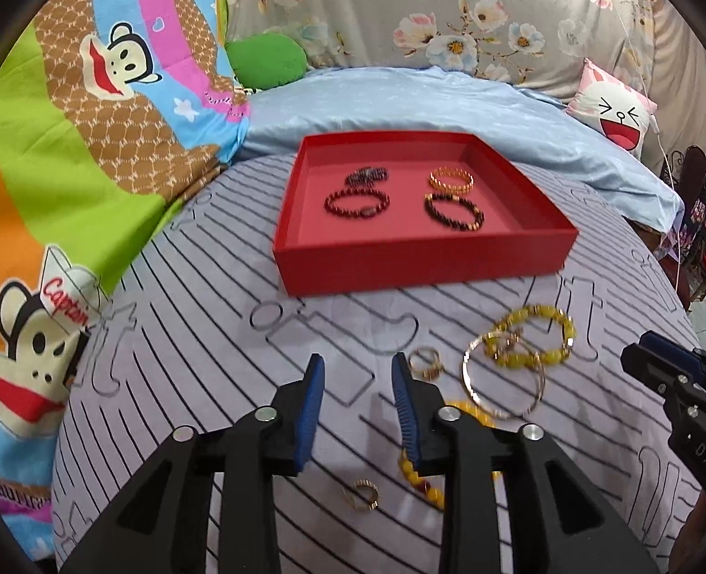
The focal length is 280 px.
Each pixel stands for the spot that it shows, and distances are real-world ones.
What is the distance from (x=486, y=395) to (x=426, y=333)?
0.193ft

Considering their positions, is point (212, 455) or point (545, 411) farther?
point (545, 411)

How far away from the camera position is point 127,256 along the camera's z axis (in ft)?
0.822

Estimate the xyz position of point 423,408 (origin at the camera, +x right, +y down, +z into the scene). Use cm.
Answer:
(2.3, 3.9, 8.3)

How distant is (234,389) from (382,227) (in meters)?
0.190

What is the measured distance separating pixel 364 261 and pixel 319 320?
0.053 metres

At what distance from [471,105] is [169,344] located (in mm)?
735

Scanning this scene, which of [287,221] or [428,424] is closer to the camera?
[428,424]

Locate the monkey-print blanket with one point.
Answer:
[82, 182]

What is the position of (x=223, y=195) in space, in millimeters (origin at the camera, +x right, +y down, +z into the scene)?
(-173, -121, 333)

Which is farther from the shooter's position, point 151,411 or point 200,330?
point 200,330

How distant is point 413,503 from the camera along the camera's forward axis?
11.4cm

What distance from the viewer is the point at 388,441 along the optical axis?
140mm

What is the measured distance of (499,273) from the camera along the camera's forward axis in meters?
0.204

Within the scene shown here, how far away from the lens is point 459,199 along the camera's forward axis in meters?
0.285

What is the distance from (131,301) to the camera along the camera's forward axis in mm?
213

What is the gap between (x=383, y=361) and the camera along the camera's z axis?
0.569ft

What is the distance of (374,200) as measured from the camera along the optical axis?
29.5 cm
